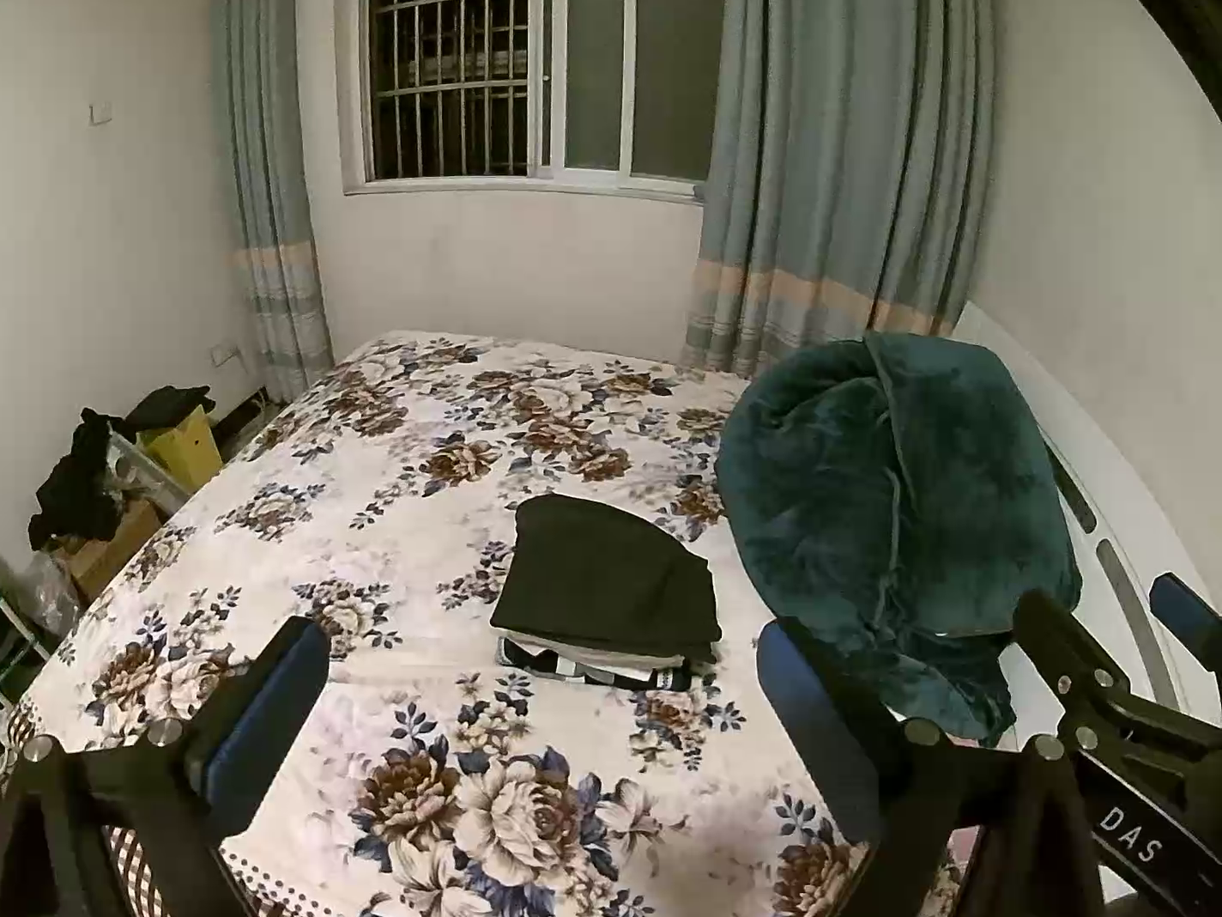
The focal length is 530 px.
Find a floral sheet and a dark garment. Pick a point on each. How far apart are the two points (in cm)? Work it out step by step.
Floral sheet: at (461, 818), depth ~ 58.4 cm
Dark garment: at (595, 578), depth ~ 72.4 cm
Offset in the image plane ~ 37.0 cm
Depth offset = 72.4 - 58.4 = 14.0 cm
Straight-line distance = sqrt(offset in the image plane**2 + depth offset**2) = sqrt(37.0**2 + 14.0**2) = 39.6 cm
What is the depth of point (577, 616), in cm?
68.0
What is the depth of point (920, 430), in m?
0.831
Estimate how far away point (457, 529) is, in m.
1.028
